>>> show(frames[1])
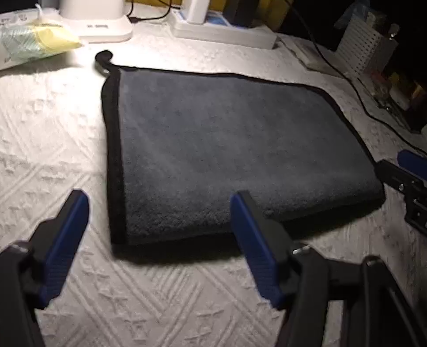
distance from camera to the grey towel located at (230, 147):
23.4 centimetres
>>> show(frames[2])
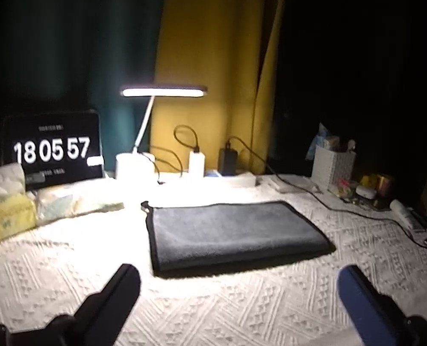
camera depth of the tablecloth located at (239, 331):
24.7 centimetres
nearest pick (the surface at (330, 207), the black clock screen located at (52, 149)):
the black clock screen located at (52, 149)
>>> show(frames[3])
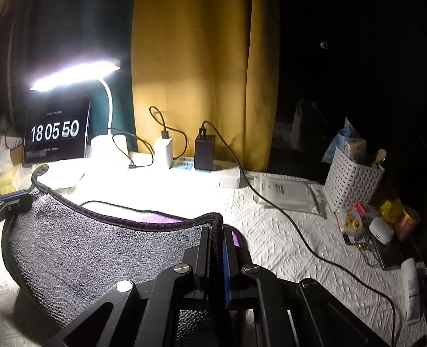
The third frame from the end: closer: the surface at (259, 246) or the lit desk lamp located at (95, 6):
the surface at (259, 246)
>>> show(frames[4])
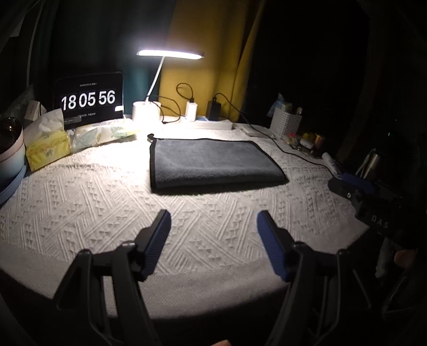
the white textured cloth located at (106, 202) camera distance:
21.4 centimetres
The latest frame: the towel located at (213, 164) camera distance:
35.0 centimetres
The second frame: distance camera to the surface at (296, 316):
26.8 centimetres
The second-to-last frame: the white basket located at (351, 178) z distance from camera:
28.5 centimetres
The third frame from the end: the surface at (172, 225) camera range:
44.3 centimetres
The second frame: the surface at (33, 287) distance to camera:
25.2 centimetres
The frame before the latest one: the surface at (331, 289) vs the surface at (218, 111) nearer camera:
the surface at (331, 289)
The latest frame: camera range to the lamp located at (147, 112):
45.0 centimetres
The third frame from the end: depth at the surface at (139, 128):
63.8 centimetres
